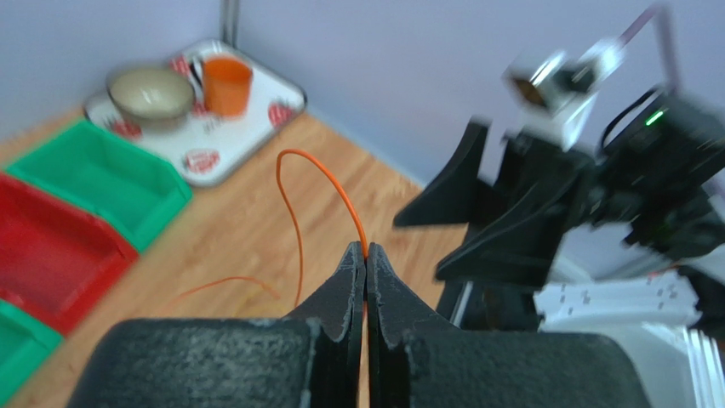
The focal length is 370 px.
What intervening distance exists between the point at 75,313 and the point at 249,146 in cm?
38.3

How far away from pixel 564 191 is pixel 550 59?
0.309ft

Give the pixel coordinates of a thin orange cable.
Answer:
(286,200)

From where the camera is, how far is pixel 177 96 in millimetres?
658

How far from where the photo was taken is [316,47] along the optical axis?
0.776 meters

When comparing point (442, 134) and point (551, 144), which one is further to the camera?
point (442, 134)

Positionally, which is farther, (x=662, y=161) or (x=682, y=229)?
(x=682, y=229)

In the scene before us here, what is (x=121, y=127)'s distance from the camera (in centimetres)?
62.7

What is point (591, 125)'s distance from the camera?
63.5 centimetres

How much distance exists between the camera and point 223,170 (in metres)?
0.648

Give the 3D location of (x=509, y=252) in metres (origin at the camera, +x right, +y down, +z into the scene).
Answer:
(0.100, 0.033, 0.261)

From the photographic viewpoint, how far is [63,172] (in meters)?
0.526

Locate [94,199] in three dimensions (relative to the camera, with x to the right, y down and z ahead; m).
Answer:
(-0.409, -0.012, 0.542)

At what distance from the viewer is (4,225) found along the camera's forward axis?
476mm

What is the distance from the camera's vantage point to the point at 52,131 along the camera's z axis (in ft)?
1.918

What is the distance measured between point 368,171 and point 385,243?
0.175 m

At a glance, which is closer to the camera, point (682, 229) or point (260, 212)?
point (682, 229)

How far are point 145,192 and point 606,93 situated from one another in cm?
76.2
